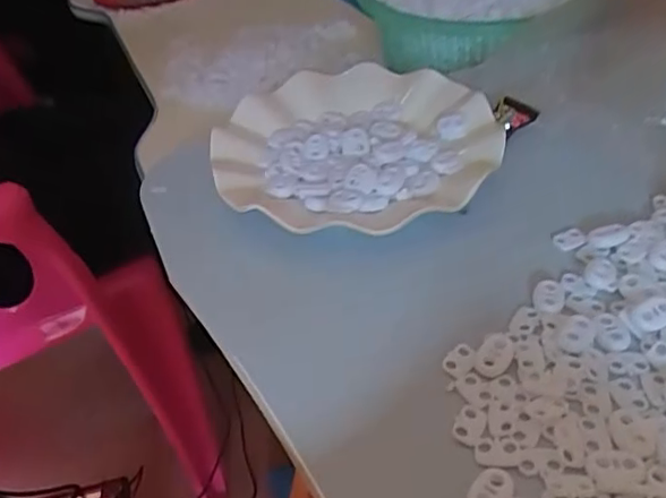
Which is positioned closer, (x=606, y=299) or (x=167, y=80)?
(x=606, y=299)

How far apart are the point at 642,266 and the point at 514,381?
102 mm

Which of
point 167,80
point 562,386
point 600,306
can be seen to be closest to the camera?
point 562,386

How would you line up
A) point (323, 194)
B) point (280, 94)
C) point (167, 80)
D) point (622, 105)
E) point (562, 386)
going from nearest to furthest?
point (562, 386)
point (323, 194)
point (622, 105)
point (280, 94)
point (167, 80)

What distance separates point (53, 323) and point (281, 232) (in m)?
0.522

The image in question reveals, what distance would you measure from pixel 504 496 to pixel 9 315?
2.292 ft

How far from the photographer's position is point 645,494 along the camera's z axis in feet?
0.837

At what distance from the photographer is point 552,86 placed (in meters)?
0.450

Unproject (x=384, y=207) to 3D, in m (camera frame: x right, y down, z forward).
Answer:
(0.030, -0.024, 0.396)

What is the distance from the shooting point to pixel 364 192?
0.386 meters

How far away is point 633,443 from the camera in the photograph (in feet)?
0.889

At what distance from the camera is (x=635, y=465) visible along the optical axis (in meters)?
0.263

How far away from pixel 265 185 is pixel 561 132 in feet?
0.655

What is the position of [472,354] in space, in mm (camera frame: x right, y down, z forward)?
(65, 49, 313)

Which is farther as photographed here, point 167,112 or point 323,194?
point 167,112

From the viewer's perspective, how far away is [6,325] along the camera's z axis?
802 millimetres

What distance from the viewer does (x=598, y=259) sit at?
0.354m

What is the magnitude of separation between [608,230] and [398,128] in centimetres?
15.3

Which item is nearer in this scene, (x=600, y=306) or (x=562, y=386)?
(x=562, y=386)

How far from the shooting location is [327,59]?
769 millimetres

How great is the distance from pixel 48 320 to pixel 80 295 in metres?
0.058

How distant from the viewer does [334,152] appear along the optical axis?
1.429 ft

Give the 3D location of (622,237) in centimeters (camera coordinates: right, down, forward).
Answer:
(15.6, -0.6, 36.1)
